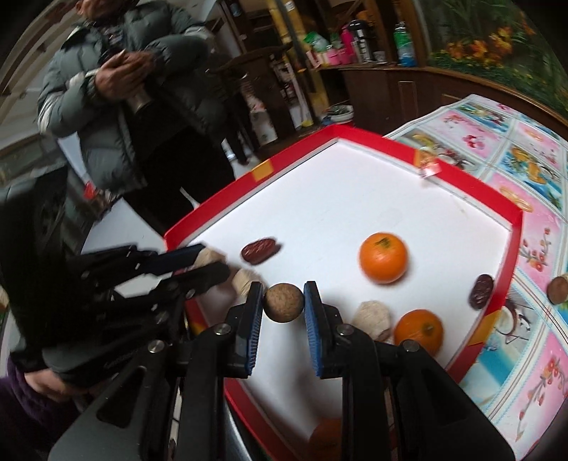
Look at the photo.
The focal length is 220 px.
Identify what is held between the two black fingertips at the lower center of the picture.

It is a round, smooth brown object that looks like a nut.

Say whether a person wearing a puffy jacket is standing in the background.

Yes, one is.

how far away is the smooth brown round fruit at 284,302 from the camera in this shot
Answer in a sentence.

It's roughly 4.4 inches from the lens.

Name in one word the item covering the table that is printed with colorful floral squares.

Tablecloth

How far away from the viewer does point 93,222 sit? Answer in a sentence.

The camera is 100.3 inches from point 93,222.

